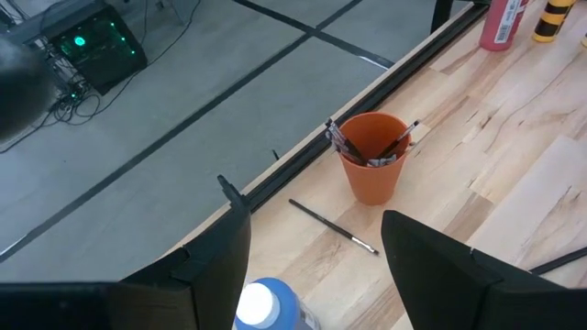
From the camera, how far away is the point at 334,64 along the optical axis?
1.976m

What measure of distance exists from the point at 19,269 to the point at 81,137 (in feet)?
3.108

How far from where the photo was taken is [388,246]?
3.98 inches

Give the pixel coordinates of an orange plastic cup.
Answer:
[373, 156]

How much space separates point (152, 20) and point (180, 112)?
1550 millimetres

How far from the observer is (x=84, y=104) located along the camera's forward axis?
2.359 m

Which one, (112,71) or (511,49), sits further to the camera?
(112,71)

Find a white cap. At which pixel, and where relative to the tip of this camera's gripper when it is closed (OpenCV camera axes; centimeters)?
(267, 307), offset (-2.9, 7.5, 8.9)

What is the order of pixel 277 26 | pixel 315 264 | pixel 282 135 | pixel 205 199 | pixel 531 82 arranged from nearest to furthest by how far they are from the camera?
pixel 315 264
pixel 531 82
pixel 205 199
pixel 282 135
pixel 277 26

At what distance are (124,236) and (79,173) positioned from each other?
0.699m

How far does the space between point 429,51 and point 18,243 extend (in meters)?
2.229

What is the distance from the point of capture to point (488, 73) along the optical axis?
0.490 m

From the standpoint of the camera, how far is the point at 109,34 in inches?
87.16

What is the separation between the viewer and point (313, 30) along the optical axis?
7.434 ft

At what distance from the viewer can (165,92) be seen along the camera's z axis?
7.277 feet

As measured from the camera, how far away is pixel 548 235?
333 millimetres

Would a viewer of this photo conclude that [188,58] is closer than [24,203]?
No

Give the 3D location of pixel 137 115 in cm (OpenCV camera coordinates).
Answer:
(-113.9, -38.2, 212.7)

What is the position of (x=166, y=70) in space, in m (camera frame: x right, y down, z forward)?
(-1.043, -0.793, 2.393)
